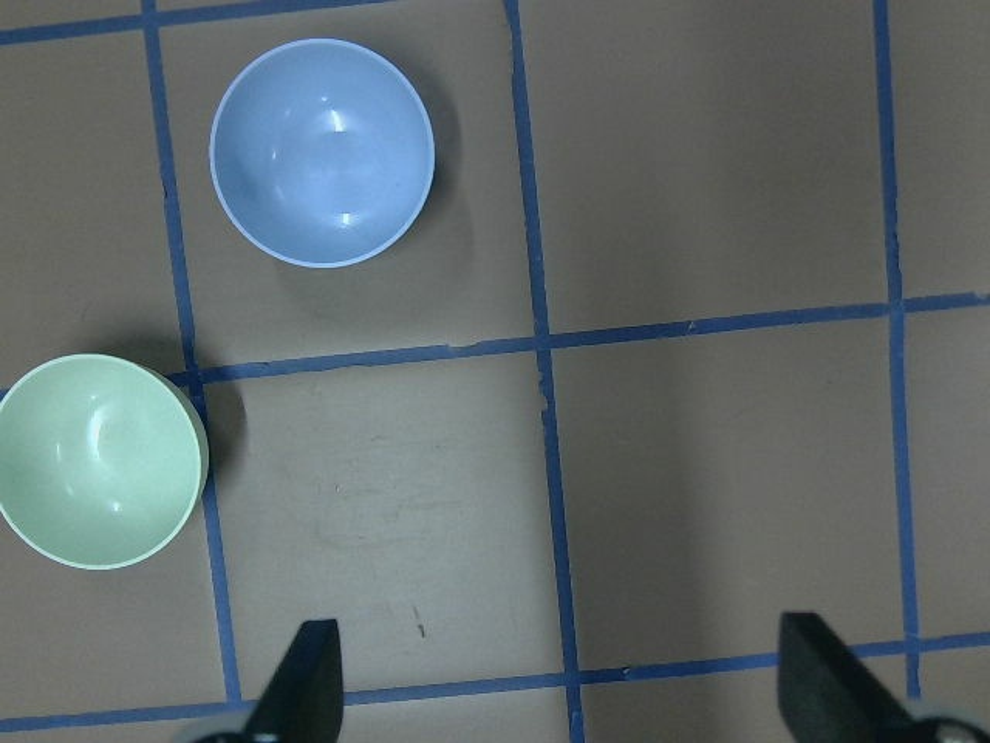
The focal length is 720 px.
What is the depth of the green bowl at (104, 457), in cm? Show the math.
Real size ≈ 13.4 cm
Edge pixels: (104, 356), (104, 568)
Apparent size = 568 − 356 = 212 px
Distance = focal length × real size / apparent size = 720 × 13.4 / 212 = 45.5 cm
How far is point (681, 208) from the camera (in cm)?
48.5
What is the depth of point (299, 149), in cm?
47.3
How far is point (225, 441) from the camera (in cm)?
50.2
